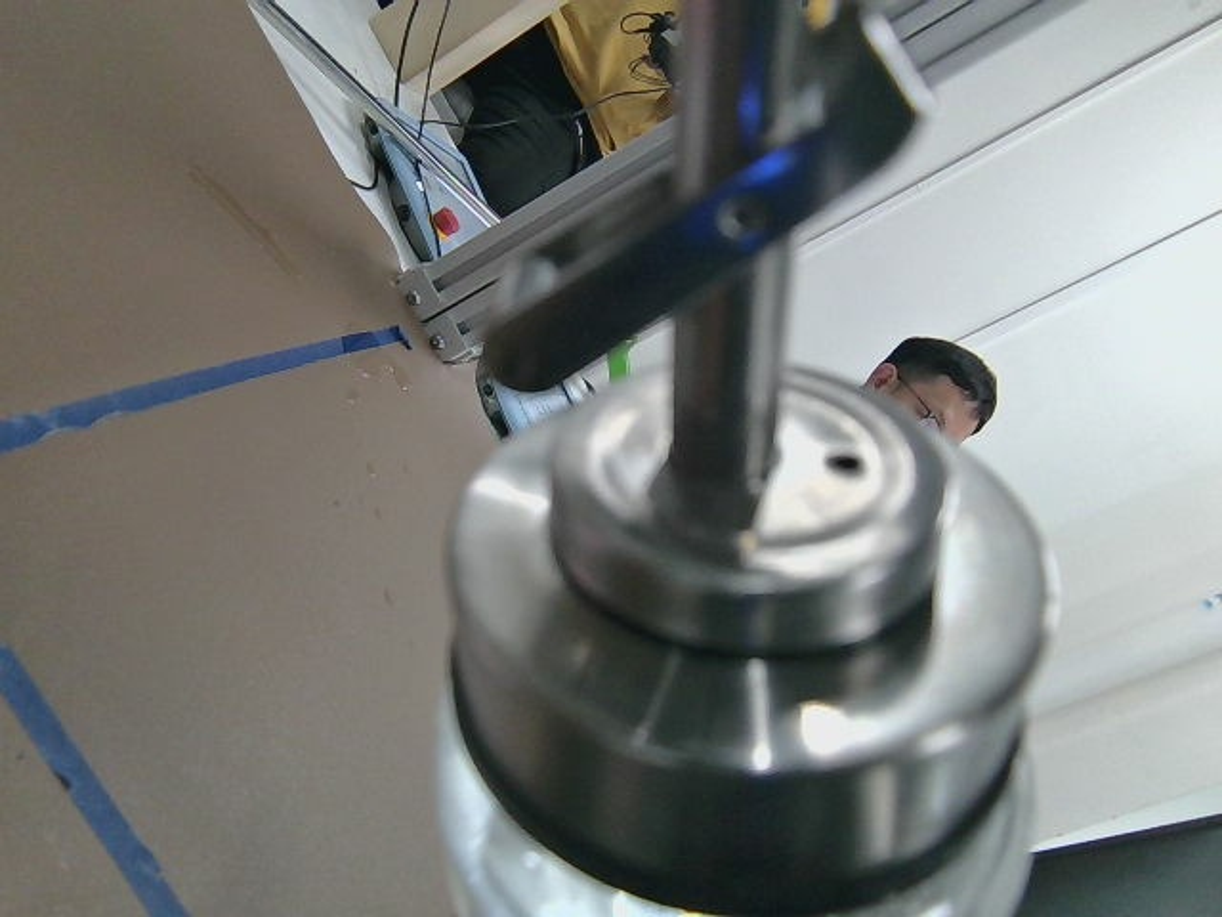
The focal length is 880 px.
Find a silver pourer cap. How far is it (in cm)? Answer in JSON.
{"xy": [766, 721], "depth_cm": 11.1}
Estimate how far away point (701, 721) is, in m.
0.111
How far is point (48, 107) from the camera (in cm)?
36.4
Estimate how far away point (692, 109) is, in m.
0.102
